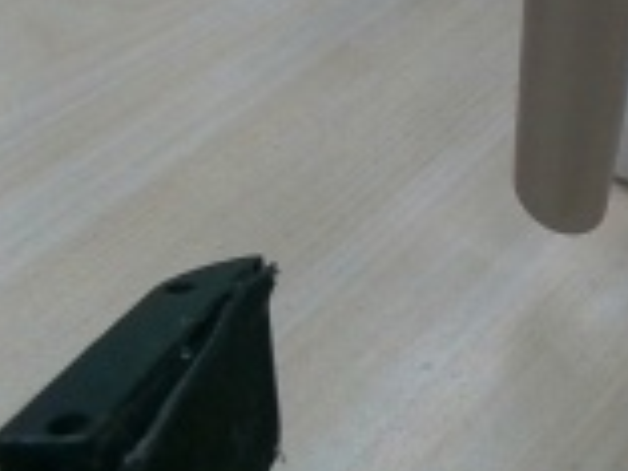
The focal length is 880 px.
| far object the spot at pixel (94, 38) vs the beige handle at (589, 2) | spot at pixel (94, 38) |
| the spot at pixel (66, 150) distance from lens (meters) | 0.218 |
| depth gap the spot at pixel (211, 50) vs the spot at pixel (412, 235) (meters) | 0.047 |
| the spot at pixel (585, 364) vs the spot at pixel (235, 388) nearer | spot at pixel (235, 388) |
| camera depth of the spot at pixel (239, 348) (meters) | 0.093 |
